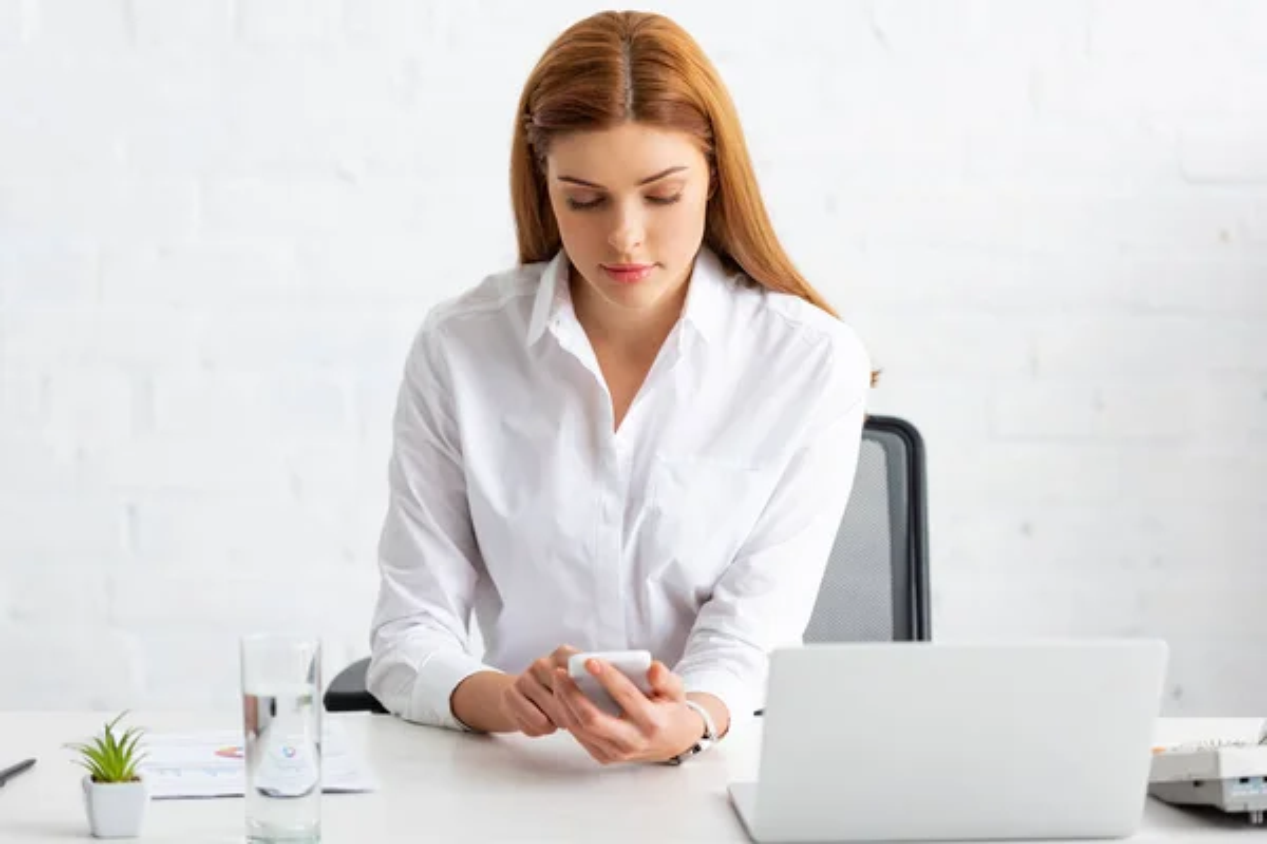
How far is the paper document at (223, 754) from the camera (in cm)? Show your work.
Edge pixels: (142, 768), (364, 759)
Real size ≈ 18.7 cm
Size in the image = sqrt((364 - 142)^2 + (768 - 759)^2) = 222 px
Focal length ≈ 3060 px
Depth = focal length * real size / size in the image = 3060 * 18.7 / 222 = 257.8 cm
